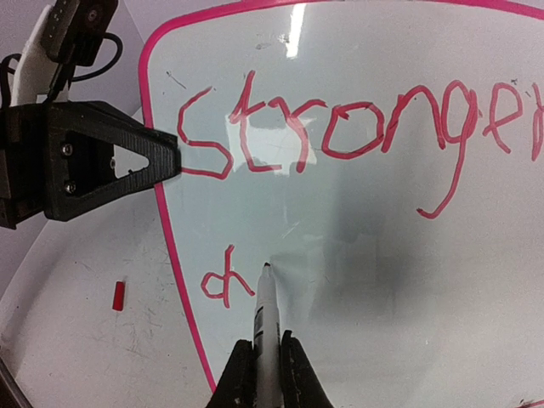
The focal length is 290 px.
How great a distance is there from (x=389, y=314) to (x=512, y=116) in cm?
12.5

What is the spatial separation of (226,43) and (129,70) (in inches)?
26.57

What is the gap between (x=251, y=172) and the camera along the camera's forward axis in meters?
0.142

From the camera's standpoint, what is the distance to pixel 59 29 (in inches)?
4.54

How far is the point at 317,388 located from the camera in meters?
0.063

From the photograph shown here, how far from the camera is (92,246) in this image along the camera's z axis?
427mm

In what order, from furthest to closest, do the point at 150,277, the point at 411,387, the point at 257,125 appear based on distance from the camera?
the point at 150,277, the point at 411,387, the point at 257,125

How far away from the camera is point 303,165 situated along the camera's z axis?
0.442 feet

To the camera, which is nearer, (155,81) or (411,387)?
(155,81)

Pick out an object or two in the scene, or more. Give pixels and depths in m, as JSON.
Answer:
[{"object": "marker", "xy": [265, 315], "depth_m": 0.112}]

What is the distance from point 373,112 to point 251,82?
0.187 feet

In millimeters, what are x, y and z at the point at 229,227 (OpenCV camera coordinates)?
(-19, 12, 155)

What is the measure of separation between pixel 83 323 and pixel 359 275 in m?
0.388

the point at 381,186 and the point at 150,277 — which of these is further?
the point at 150,277

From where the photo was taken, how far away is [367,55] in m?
0.112

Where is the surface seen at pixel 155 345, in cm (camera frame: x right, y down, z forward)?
(-13.2, 16.7, 30.3)

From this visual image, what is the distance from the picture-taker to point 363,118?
0.122 m

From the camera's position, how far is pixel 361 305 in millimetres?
151
